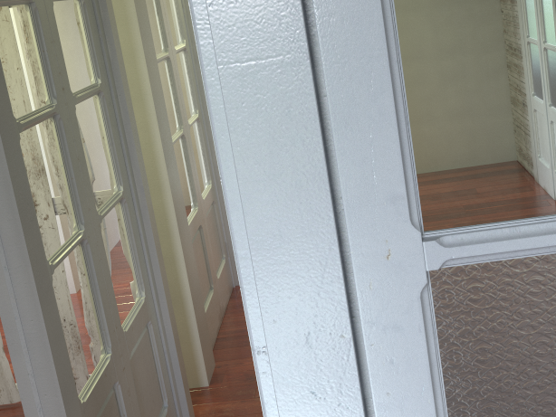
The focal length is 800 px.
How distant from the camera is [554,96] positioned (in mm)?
812

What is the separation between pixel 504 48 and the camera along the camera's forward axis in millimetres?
802

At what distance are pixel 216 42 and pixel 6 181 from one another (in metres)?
1.49

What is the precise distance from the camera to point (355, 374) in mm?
888

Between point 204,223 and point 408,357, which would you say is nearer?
point 408,357

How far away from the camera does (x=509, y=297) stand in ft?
2.88

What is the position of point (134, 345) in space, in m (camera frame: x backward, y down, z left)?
(-3.13, 0.52, 0.55)

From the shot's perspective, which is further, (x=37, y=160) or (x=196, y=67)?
(x=196, y=67)

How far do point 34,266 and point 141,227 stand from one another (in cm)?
117

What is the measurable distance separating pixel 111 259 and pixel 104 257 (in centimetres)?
354

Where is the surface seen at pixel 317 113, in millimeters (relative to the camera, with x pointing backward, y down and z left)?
(-808, -97, -40)

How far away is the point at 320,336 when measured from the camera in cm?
88

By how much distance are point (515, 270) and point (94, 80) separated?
2.50 m

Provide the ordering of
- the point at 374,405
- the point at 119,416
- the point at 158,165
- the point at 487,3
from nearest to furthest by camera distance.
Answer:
the point at 487,3
the point at 374,405
the point at 119,416
the point at 158,165

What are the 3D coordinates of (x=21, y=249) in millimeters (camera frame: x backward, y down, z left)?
(-2180, 108, 689)

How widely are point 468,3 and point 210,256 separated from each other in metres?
4.03

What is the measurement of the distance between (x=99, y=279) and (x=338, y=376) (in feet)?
6.74

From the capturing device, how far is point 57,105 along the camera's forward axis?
103 inches

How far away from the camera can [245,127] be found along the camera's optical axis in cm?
82

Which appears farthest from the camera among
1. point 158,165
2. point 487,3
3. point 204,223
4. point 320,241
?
point 204,223

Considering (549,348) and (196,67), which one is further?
(196,67)

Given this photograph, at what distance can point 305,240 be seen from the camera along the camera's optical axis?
2.78 feet

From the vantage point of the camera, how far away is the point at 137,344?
321cm
